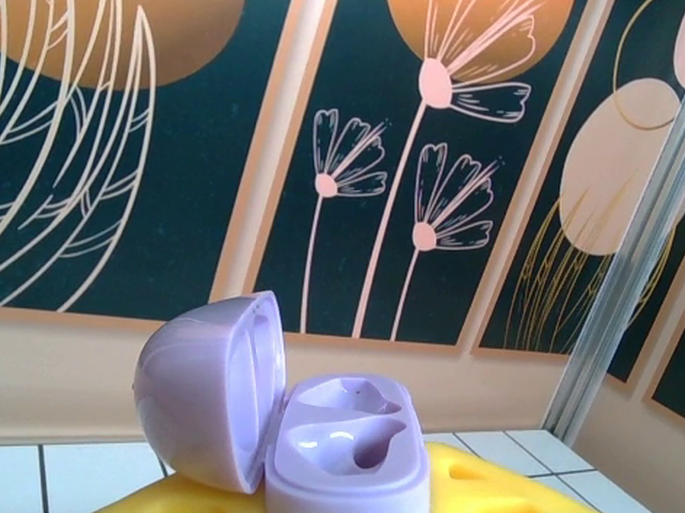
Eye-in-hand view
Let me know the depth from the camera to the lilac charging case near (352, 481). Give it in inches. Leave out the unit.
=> 2.6
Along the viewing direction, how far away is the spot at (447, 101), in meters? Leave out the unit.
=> 0.625
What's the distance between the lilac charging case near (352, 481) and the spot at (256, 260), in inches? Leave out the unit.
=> 20.6
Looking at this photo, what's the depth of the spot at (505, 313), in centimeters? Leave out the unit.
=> 79.0
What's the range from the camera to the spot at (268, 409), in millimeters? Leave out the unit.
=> 82
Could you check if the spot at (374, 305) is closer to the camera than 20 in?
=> No.
